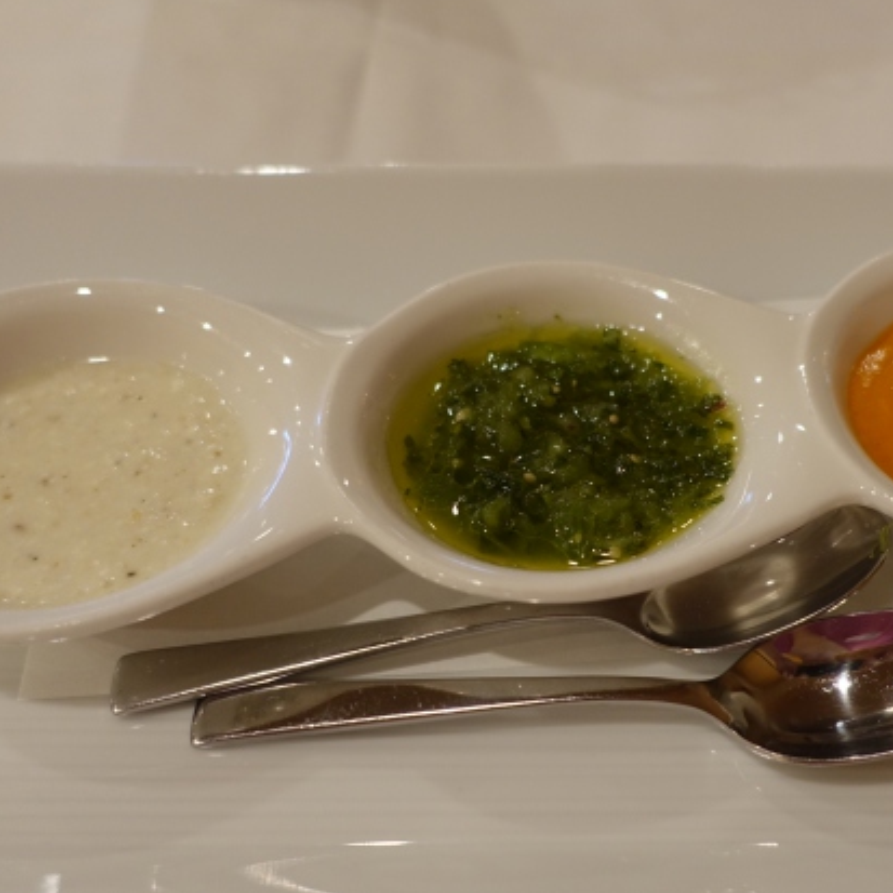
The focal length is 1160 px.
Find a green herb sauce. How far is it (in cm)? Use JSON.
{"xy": [561, 446], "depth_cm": 20.0}
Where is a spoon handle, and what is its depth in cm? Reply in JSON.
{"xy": [418, 703], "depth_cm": 18.1}
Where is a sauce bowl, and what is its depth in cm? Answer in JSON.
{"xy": [742, 349], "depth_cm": 20.2}
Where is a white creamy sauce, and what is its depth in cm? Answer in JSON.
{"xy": [74, 483], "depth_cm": 20.0}
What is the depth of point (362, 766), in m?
0.18
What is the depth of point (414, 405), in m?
0.21
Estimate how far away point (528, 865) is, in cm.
17.3
